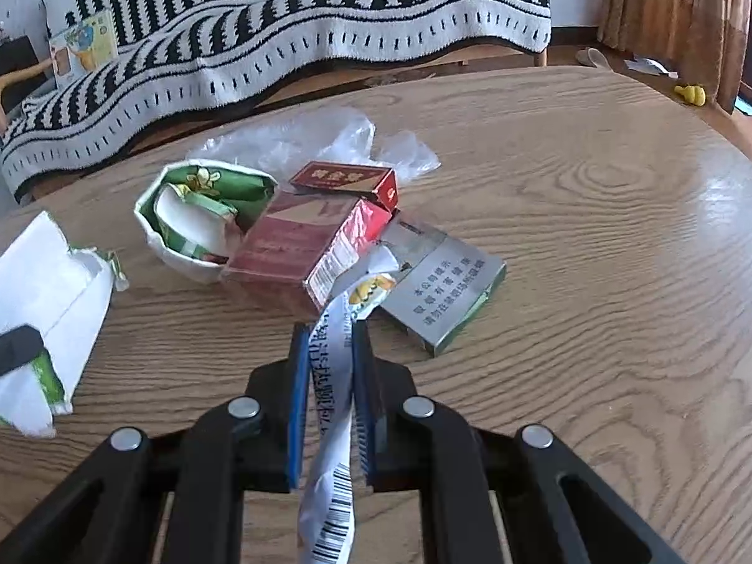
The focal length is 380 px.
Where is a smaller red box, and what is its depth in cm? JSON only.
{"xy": [347, 181], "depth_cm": 20.4}
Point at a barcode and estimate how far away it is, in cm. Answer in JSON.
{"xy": [336, 510], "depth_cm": 8.3}
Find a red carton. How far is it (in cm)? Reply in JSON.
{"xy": [310, 248], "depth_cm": 17.3}
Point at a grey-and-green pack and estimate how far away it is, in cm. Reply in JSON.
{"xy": [446, 292], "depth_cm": 17.0}
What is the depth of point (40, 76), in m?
1.034
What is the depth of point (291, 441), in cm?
6.9
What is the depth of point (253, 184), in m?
0.223
